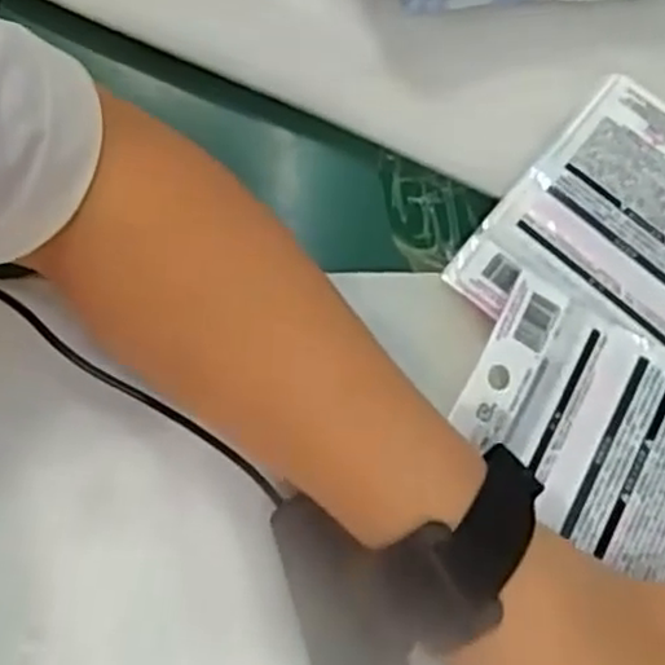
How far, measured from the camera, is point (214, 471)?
0.338 metres

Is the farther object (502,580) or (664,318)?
(664,318)

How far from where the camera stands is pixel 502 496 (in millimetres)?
298

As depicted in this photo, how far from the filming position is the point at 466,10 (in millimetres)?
391

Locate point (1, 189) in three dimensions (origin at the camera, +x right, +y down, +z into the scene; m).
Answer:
(-0.115, -0.050, 0.277)

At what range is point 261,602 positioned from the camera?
0.331 metres

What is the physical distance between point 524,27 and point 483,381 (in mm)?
176

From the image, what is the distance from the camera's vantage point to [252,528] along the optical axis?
0.334 metres

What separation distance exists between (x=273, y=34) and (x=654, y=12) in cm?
18.9

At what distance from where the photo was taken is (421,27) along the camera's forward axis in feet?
1.276

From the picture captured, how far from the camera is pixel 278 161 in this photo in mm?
384

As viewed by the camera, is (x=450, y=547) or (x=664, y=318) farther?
(x=664, y=318)

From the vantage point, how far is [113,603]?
327 mm

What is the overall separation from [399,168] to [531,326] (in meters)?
0.094

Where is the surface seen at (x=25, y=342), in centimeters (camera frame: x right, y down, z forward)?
(-12.5, 0.3, 33.7)

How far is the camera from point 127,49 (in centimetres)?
37.6

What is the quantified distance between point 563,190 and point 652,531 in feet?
0.468

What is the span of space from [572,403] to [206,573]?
0.160 meters

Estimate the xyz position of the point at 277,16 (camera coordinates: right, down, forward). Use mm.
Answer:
(-27, -158, 390)

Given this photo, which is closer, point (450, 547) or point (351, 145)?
point (450, 547)

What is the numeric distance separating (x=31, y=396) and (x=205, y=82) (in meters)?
0.162
